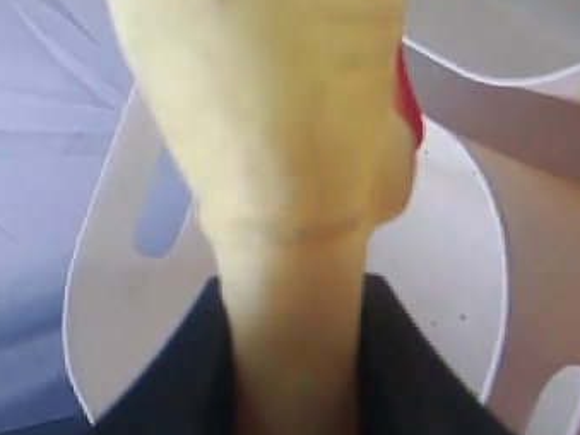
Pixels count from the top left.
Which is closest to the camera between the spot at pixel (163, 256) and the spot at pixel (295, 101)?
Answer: the spot at pixel (295, 101)
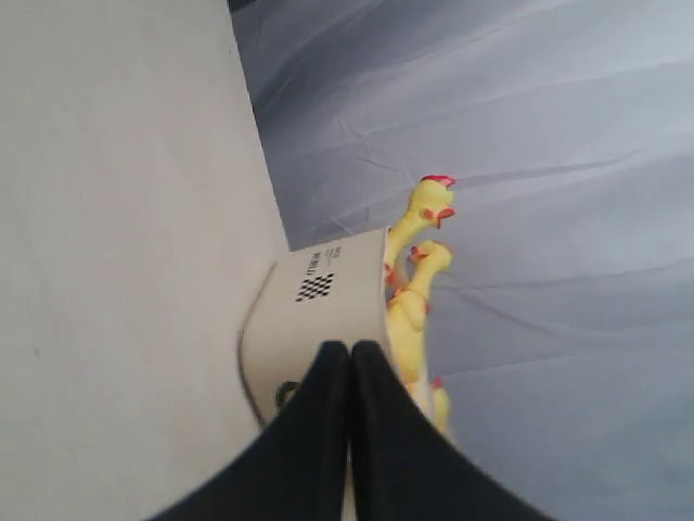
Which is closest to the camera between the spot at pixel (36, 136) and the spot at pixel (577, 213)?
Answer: the spot at pixel (36, 136)
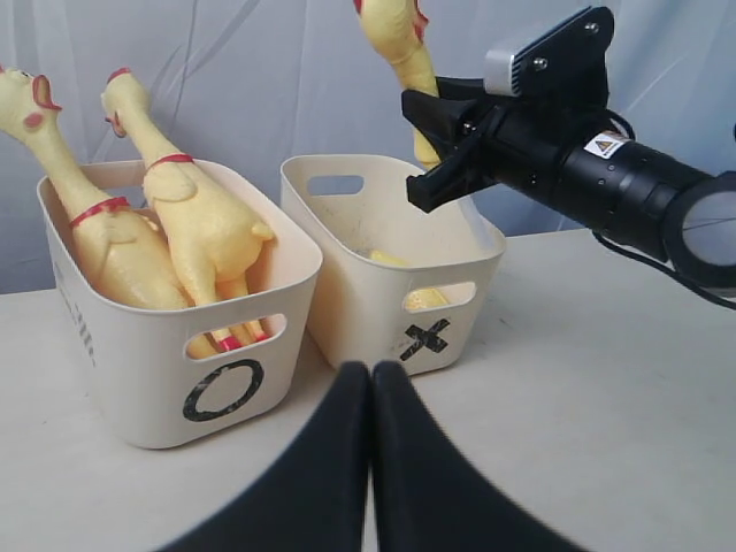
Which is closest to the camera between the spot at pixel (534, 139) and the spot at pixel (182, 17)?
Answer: the spot at pixel (534, 139)
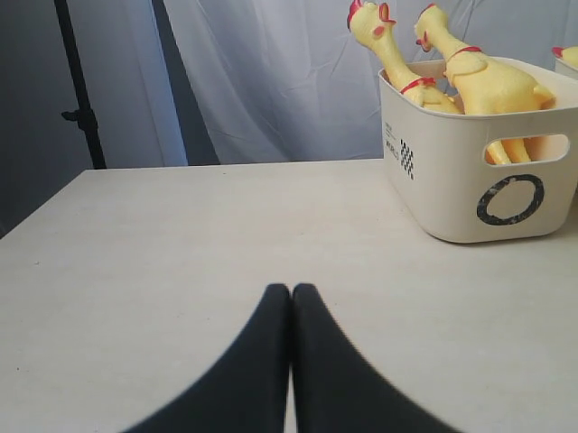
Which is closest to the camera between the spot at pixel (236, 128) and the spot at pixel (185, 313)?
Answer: the spot at pixel (185, 313)
